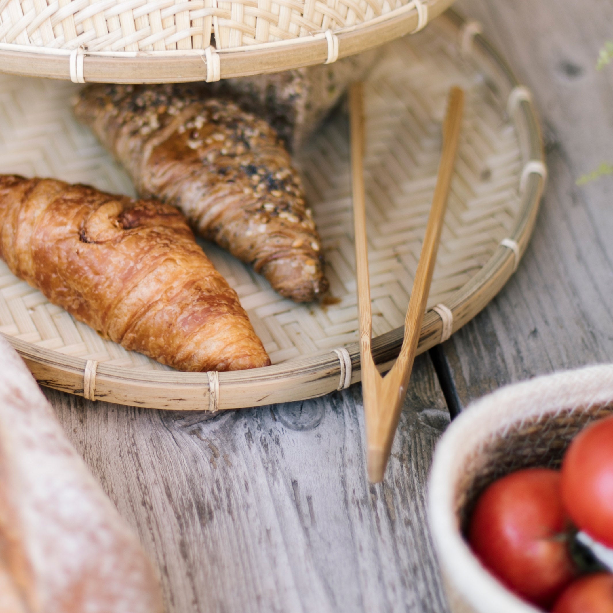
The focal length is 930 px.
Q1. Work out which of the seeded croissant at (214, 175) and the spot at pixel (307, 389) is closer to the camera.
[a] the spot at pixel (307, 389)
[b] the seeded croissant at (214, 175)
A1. a

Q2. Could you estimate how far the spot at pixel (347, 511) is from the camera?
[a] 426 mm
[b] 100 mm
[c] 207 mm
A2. a

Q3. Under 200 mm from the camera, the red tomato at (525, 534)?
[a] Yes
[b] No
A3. b

